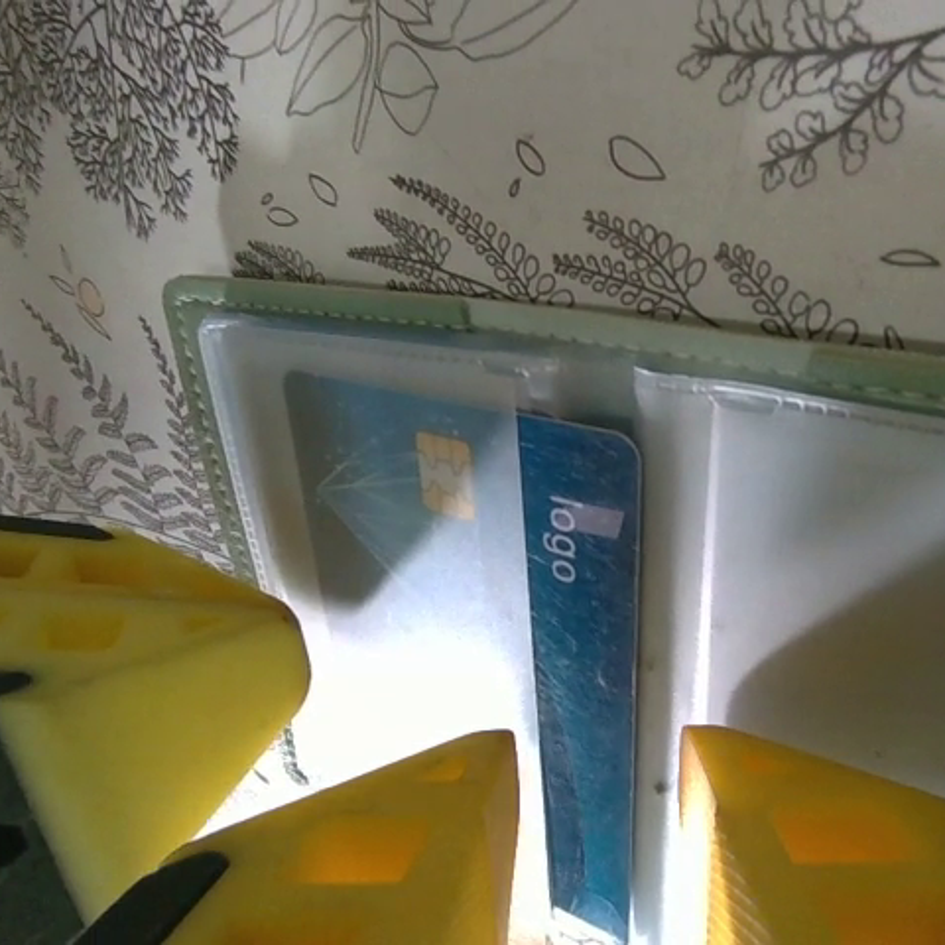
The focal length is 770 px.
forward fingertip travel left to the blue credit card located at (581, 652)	14 millimeters
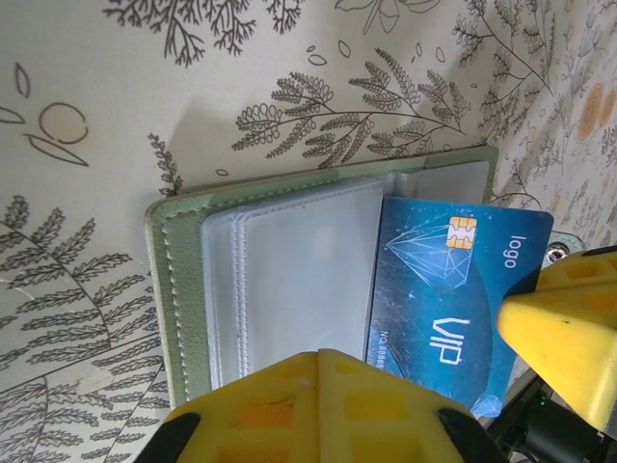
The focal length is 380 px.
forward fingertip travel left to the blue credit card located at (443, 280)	41 millimeters
